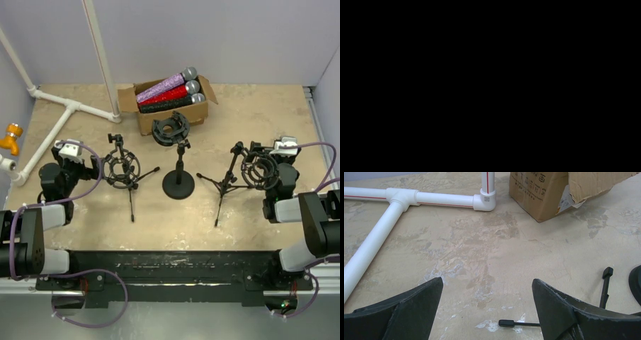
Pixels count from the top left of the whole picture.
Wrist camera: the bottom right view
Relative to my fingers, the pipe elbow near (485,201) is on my left.
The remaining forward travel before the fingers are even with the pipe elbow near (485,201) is 216 mm.
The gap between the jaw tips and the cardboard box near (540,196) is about 219 mm.
